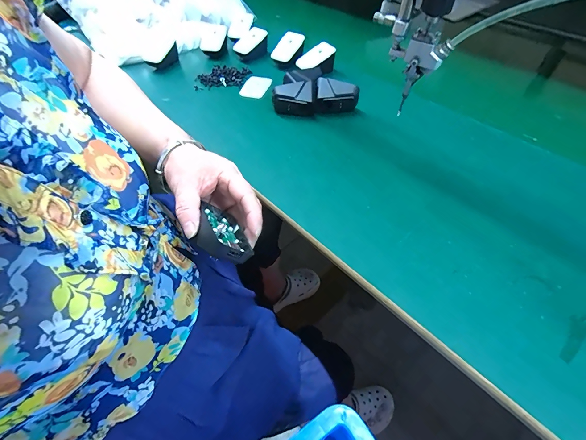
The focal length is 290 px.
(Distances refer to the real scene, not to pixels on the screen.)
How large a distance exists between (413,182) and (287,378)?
1.111ft

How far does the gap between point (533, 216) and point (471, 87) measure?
53.76 inches

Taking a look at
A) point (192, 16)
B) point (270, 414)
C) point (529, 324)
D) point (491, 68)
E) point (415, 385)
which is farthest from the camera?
point (491, 68)

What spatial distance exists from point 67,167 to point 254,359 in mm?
353

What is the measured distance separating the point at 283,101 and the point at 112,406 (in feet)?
1.46

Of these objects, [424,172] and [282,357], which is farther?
[282,357]

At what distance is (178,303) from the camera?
341 mm

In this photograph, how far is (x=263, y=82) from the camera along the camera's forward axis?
0.55m

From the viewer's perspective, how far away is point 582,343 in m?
0.26

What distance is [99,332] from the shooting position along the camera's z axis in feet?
0.71

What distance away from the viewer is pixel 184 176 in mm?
279

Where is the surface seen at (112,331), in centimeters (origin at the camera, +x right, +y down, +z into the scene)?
(-14.1, 8.7, 23.0)

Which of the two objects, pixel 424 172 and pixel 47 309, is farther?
pixel 424 172

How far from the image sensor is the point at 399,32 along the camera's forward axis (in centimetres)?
30.0

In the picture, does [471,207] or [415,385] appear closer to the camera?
[471,207]

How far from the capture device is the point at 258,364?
43.6 cm

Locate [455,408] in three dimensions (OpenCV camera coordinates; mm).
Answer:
(467, 544, 846)

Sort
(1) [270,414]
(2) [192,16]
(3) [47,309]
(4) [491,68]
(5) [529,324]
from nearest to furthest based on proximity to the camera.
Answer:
(3) [47,309]
(5) [529,324]
(1) [270,414]
(2) [192,16]
(4) [491,68]

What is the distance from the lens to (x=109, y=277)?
22.3 cm

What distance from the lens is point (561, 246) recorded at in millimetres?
318

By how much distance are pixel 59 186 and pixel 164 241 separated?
14.8 centimetres

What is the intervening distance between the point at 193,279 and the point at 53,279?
18.6 cm

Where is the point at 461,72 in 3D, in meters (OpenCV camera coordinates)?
(0.818, -0.717, 1.425)
